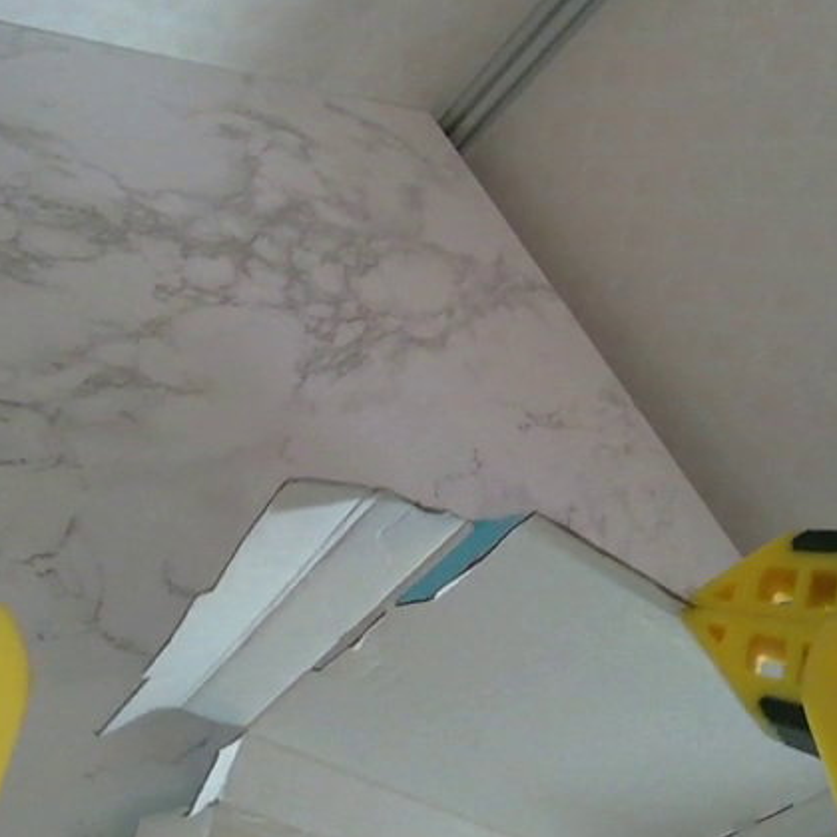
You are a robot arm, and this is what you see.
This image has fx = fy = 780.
How far must the end effector travel sideways and vertically to aim directly at the box at <610, 690>?
[A] right by 6.3cm; up by 13.0cm
[B] right by 6.3cm; down by 13.0cm
[C] left by 6.3cm; down by 13.0cm
[D] left by 6.3cm; up by 13.0cm

[B] right by 6.3cm; down by 13.0cm

20cm forward along the gripper axis — would that still leave it short of the box at <610, 690>?
[A] Yes
[B] No

[B] No

